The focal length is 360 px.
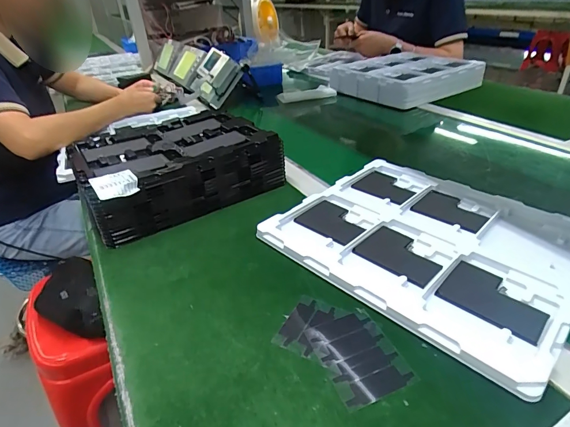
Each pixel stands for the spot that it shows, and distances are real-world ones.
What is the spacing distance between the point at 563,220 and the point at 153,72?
1384 mm

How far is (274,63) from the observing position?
125.6cm

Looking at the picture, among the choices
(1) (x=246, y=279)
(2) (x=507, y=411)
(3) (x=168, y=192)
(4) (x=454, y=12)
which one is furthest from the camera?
(4) (x=454, y=12)

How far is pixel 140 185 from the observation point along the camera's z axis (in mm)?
453

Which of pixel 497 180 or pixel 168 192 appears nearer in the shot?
pixel 168 192

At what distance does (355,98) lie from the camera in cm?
101.2

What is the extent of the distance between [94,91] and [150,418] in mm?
1057

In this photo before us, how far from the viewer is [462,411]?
269 mm

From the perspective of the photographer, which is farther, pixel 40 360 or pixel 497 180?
pixel 40 360

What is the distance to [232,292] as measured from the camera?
386mm

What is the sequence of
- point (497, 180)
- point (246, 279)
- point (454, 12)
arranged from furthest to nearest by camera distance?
1. point (454, 12)
2. point (497, 180)
3. point (246, 279)

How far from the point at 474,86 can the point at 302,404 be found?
38.74 inches

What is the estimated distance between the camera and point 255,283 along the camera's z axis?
0.40m

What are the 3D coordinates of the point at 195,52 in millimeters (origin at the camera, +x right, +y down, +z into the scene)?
(-303, -543, 1201)

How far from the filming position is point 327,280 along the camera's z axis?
388 millimetres

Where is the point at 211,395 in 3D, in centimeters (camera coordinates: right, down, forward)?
(-5.9, 14.7, 28.9)

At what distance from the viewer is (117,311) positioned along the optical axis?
37.2 centimetres

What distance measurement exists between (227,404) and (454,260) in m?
0.28

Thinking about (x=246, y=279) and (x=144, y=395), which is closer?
(x=144, y=395)

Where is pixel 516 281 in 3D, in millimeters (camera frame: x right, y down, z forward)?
(237, 70, 365)

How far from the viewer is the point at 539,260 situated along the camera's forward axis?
1.286 feet

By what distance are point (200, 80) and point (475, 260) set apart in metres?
0.89

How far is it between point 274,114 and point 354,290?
34.17 inches
